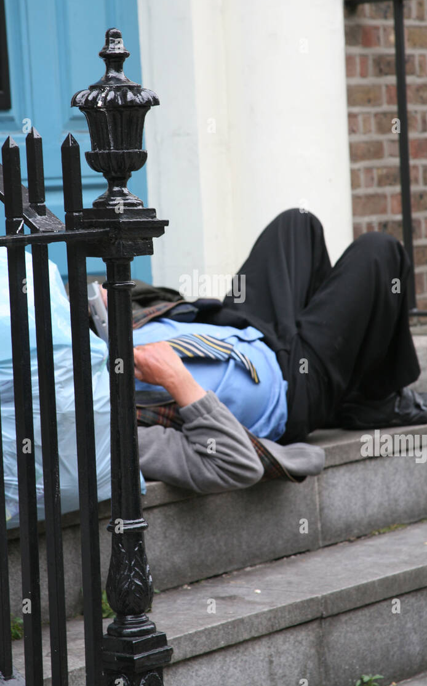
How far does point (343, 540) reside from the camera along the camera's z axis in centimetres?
715

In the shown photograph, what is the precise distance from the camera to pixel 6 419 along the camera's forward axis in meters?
5.27

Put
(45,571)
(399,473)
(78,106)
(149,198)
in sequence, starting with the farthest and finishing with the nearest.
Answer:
(149,198), (399,473), (45,571), (78,106)

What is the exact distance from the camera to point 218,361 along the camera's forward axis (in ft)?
23.4

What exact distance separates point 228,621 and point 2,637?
1.22 m

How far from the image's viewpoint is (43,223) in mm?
4150

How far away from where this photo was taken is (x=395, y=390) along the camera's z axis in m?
7.98

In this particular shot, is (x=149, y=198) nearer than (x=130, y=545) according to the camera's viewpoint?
No

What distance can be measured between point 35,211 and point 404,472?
3.52 metres

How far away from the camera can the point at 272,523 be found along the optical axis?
6.73 metres

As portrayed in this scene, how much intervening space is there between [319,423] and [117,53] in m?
3.56

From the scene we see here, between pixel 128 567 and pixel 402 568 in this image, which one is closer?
pixel 128 567

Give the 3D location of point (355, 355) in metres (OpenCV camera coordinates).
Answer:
(0.50, 0.04, 7.60)

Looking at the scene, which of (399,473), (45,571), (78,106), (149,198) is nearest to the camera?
(78,106)

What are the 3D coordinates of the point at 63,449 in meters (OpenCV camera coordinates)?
(-0.37, 0.26, 5.32)

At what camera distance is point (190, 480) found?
6177 mm

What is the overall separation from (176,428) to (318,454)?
17.9 inches

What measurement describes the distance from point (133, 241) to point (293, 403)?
10.6 feet

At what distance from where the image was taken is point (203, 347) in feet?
23.0

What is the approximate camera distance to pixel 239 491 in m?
6.60

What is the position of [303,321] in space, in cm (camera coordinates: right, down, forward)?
(32, -8, 770)

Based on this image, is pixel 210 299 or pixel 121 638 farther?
pixel 210 299

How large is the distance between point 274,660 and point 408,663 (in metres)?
0.82
